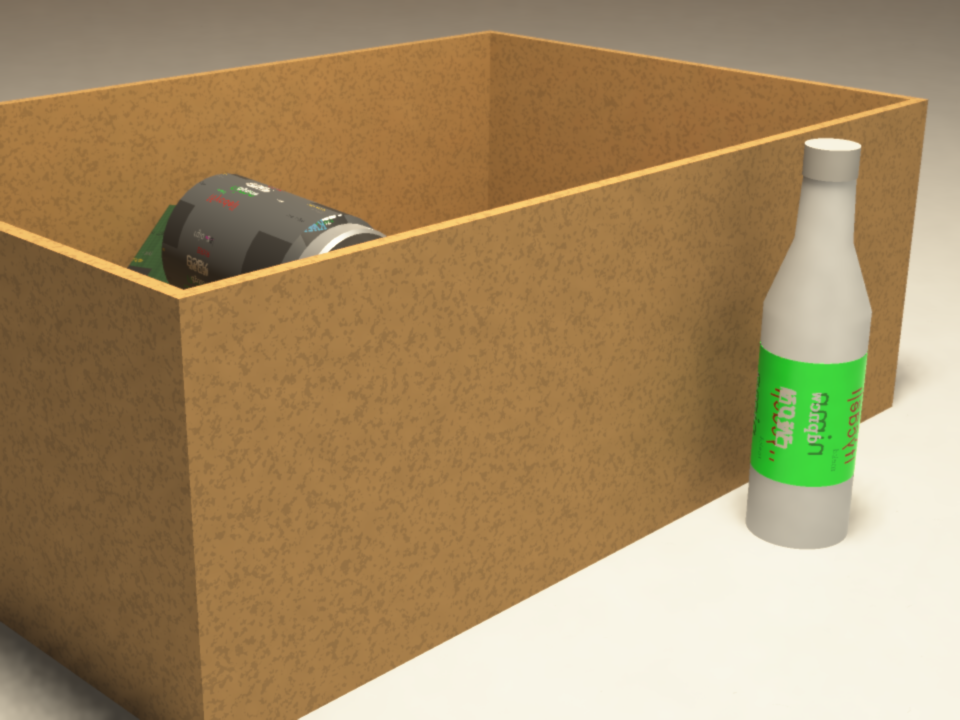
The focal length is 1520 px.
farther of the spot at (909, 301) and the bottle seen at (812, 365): spot at (909, 301)
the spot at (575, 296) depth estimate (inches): 30.9
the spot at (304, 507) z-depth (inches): 26.8
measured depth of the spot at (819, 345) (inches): 32.9
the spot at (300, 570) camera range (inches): 27.2
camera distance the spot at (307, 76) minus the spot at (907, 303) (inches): -7.0
